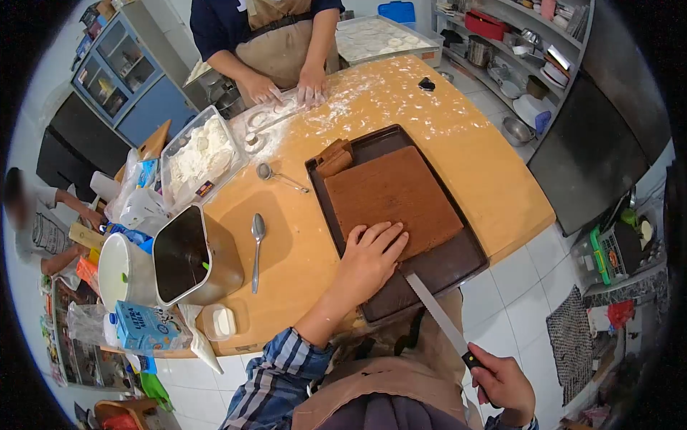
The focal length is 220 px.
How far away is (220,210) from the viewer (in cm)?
50.1

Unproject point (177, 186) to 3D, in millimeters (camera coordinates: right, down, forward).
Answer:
(-557, -98, 583)

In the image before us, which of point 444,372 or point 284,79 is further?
point 284,79

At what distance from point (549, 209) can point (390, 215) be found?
39.2 cm

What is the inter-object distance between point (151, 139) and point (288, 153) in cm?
105.6

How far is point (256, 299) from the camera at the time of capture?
0.407 m

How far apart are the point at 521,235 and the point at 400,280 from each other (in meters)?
0.275

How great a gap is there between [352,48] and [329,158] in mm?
663

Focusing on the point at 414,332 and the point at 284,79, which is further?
the point at 284,79

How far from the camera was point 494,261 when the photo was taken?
1.138 ft

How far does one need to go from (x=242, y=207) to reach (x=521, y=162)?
26.89 inches

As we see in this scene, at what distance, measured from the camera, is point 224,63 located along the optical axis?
512mm

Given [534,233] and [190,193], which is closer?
[534,233]

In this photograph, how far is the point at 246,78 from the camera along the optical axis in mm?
534

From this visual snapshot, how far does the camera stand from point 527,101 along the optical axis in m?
1.098

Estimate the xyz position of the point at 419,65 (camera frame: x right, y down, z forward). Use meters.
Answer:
(0.259, -0.509, 0.596)

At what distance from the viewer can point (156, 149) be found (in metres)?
0.782

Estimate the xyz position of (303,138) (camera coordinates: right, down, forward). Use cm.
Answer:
(-10.5, -19.8, 54.6)

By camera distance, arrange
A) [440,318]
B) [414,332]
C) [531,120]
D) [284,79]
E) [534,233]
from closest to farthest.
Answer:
1. [440,318]
2. [534,233]
3. [414,332]
4. [284,79]
5. [531,120]

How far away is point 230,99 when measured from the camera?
4.814 ft

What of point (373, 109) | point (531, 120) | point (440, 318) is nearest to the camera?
point (440, 318)

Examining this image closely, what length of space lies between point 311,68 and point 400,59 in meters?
0.327

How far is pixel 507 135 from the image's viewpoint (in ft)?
3.703
